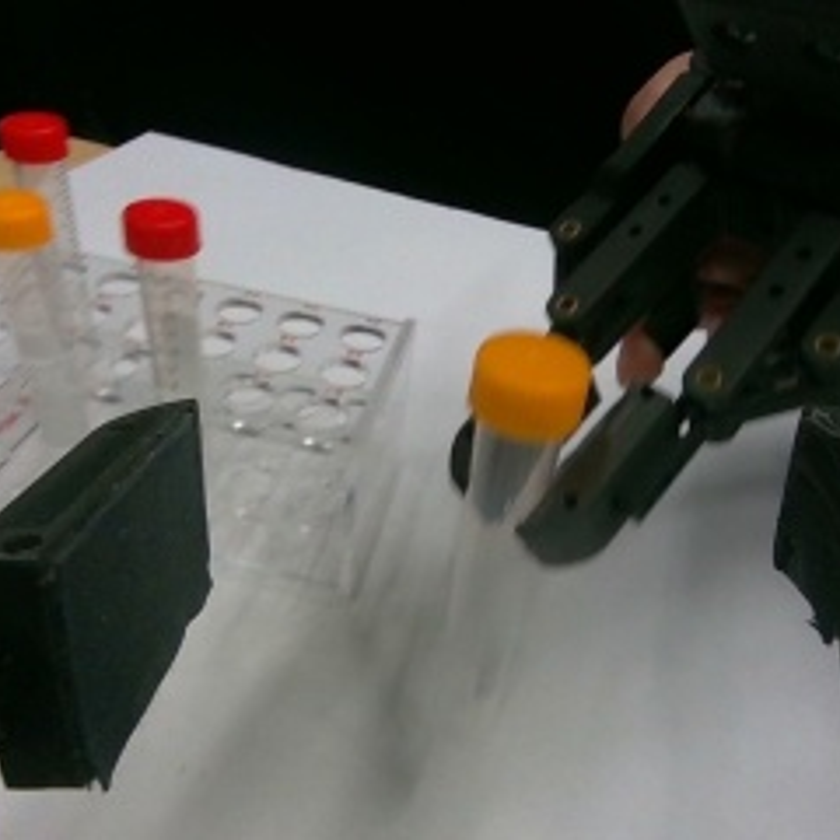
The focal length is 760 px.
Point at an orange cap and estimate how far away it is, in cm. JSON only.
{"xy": [533, 369], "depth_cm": 13.2}
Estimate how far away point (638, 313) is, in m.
0.183
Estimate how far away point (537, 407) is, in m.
0.130
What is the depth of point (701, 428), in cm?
15.2
